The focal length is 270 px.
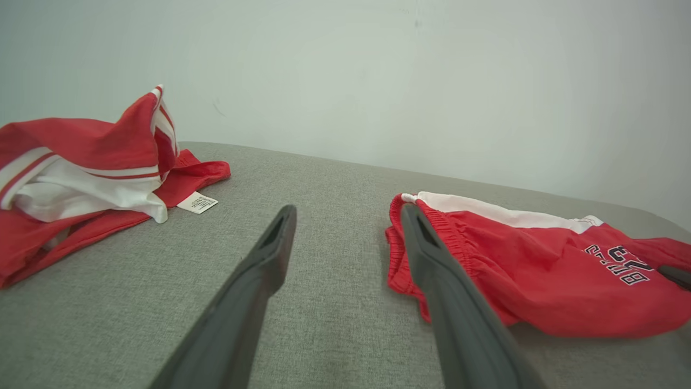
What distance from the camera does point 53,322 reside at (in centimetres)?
15.7

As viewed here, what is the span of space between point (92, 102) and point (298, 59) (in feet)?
1.517

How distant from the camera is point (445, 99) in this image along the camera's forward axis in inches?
21.33

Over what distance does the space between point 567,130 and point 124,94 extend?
0.965 metres

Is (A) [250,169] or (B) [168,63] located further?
(B) [168,63]

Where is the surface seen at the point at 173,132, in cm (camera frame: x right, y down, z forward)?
(-16.2, -5.2, 24.8)

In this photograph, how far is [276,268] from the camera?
8.3 cm

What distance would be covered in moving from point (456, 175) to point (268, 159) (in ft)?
1.447

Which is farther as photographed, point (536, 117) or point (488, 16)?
point (536, 117)

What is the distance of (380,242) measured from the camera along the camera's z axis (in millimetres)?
254

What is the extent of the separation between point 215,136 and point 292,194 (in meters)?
0.373

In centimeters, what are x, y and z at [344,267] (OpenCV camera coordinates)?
(0.2, 6.8, 22.1)

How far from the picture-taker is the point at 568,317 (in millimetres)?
174

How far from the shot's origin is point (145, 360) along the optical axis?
14.9 centimetres

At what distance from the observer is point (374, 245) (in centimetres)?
25.0

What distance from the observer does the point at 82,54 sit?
50.8 cm

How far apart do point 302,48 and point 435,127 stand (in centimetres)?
31.8

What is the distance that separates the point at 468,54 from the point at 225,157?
1.588 feet

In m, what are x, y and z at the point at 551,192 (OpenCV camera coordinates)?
(0.519, 0.013, 0.638)

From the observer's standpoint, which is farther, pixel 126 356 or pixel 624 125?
pixel 624 125

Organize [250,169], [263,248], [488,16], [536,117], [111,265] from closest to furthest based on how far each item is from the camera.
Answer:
[263,248], [111,265], [250,169], [488,16], [536,117]

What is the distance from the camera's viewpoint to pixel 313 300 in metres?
0.193

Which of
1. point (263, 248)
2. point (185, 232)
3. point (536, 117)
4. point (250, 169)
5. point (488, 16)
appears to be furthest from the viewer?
point (536, 117)
